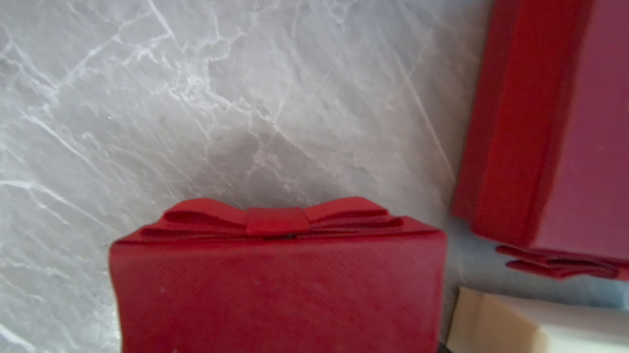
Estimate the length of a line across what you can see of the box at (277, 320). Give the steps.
True size ~ 8.1 cm
Endpoints: (120, 320), (440, 320)
Size in the image = 440 - 120 = 320 px
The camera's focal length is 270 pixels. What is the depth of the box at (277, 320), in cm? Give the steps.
Distance from the camera = focal length * true size / size in the image = 270 * 8.1 / 320 = 6.8 cm
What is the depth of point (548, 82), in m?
0.072
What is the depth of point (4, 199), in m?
0.092
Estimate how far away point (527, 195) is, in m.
0.073
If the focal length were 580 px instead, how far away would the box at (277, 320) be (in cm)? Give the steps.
Distance from the camera = focal length * true size / size in the image = 580 * 8.1 / 320 = 14.7 cm
